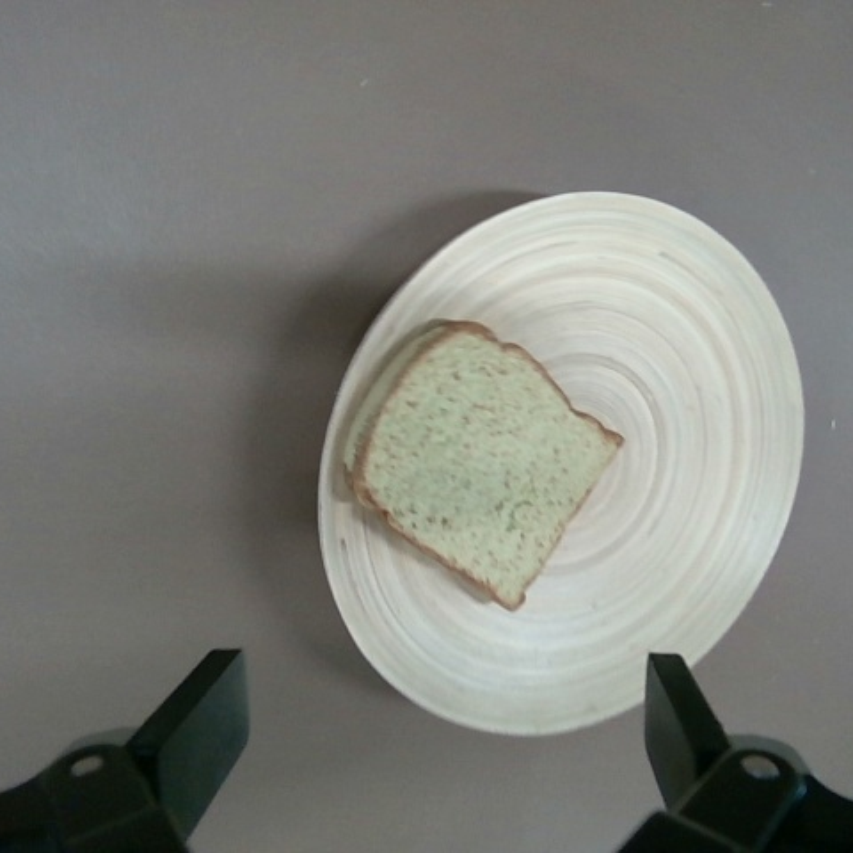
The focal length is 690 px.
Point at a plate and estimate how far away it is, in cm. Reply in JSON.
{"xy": [658, 329], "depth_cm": 40.3}
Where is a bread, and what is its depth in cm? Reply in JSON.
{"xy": [473, 454], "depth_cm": 34.6}
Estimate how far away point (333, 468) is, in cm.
31.9
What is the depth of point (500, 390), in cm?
34.7
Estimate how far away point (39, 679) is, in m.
0.323
